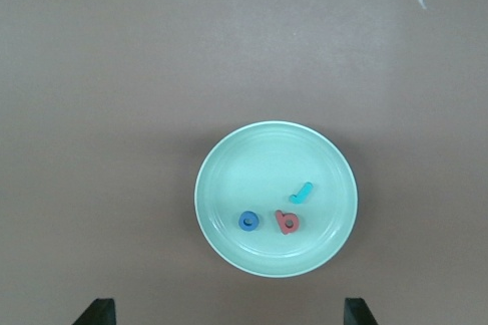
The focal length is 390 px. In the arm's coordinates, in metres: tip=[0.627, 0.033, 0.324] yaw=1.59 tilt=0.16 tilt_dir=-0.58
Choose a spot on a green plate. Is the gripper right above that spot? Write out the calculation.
Green plate: pixel (260, 165)
Where the gripper would land: (270, 151)
Gap right in the picture ~ -0.014 m
Gap up in the picture ~ -0.017 m
Picture right, in the arm's axes = (cos(yaw), sin(yaw)) = (cos(1.59), sin(1.59)) = (-0.019, 1.000)
Picture up, in the arm's axes = (-sin(yaw), cos(yaw)) = (-1.000, -0.019)
Move = gap right * picture right + gap up * picture up = -0.014 * (-0.019, 1.000) + (-0.017) * (-1.000, -0.019) = (0.017, -0.014) m
Goal = tip + move = (0.627, 0.033) + (0.017, -0.014) = (0.644, 0.019) m
Distance to move = sqrt(0.017**2 + (-0.014)**2) = 0.022 m
Lined up (within 0.02 m)? 0.022 >= 0.02, so no
